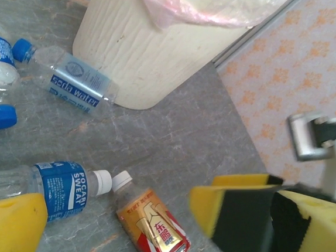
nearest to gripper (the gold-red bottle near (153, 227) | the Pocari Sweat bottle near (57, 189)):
The Pocari Sweat bottle
